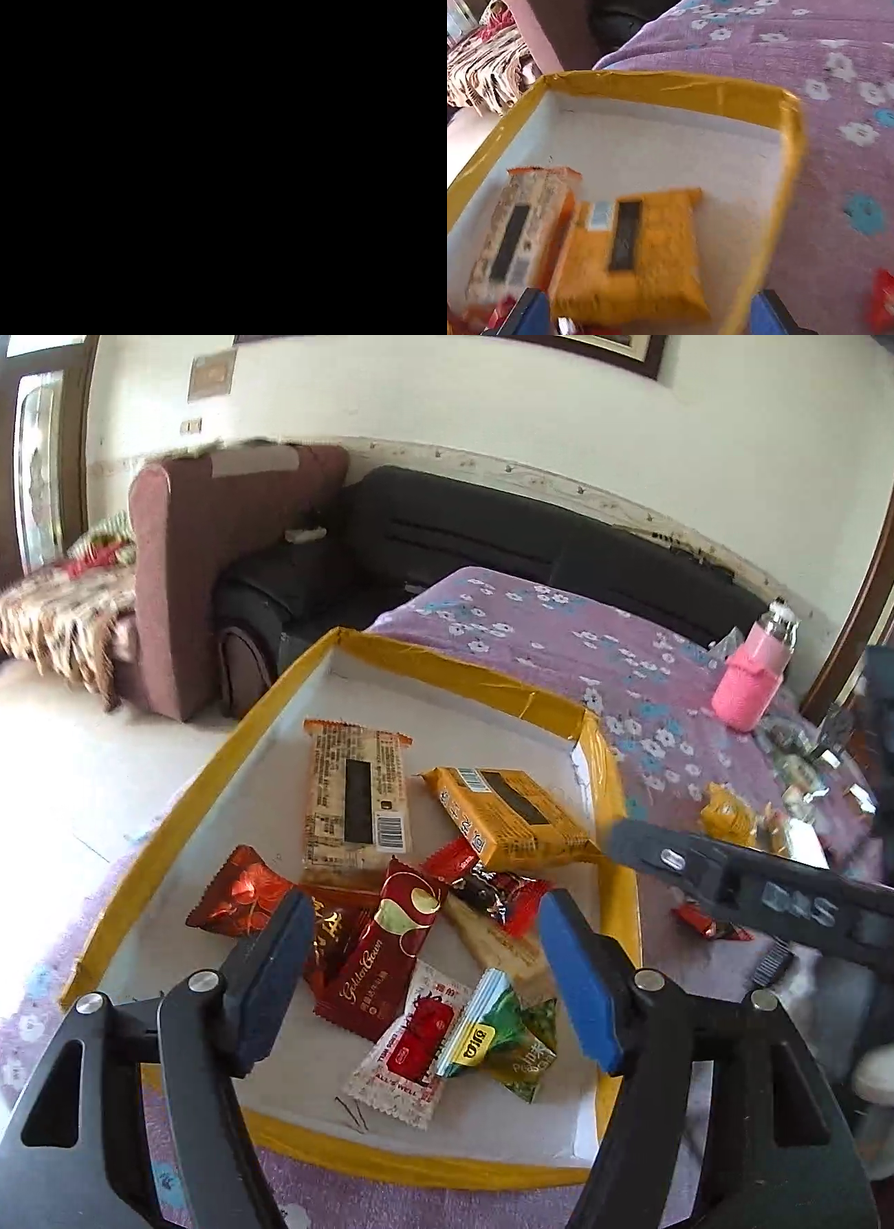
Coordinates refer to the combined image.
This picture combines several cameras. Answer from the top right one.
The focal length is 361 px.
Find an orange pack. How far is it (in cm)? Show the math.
Location: (638, 260)
Edge pixels: (555, 263), (699, 254)
Span in the image = sqrt((699 - 555)**2 + (263 - 254)**2) = 144 px
Real span ~ 7.4 cm
Depth = focal length * real span / span in the image = 361 * 7.4 / 144 = 18.6 cm
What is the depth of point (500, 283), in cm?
21.0
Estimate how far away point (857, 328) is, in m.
0.15
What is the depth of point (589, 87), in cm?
29.2
